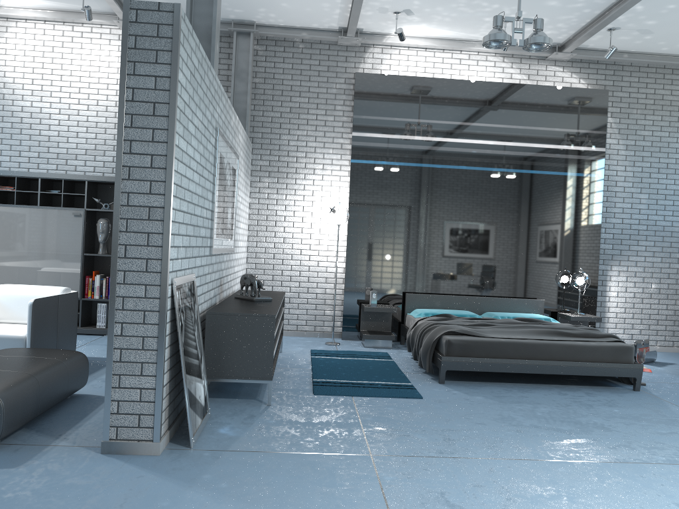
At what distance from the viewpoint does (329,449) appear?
3504mm

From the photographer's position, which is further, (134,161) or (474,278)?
(474,278)

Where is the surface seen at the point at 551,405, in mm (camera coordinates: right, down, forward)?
(1739, 1238, 4826)

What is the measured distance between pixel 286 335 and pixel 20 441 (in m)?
4.55

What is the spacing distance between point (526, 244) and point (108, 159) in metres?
5.60

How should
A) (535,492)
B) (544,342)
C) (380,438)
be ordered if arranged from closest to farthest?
(535,492), (380,438), (544,342)

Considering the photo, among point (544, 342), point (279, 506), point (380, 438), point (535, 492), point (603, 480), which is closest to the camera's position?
point (279, 506)

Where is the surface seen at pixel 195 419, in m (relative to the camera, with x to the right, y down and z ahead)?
(-0.88, 1.01, 3.57)

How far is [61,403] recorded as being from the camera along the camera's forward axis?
4.17 m

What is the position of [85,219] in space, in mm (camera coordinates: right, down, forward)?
(-3045, -418, 7059)

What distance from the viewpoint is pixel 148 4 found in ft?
10.6

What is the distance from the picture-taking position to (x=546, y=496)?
9.73 feet

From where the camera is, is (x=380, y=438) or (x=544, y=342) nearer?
(x=380, y=438)

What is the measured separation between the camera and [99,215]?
7.41 m

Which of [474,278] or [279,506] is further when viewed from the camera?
[474,278]

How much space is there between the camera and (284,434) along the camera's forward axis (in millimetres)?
3734

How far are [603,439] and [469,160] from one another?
14.8 feet

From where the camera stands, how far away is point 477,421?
424 centimetres

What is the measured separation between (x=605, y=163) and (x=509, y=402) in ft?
15.1

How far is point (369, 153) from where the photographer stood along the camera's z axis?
767cm

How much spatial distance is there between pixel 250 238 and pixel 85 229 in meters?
2.00

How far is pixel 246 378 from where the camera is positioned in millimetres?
4355

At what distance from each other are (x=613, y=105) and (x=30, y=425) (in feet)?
25.5
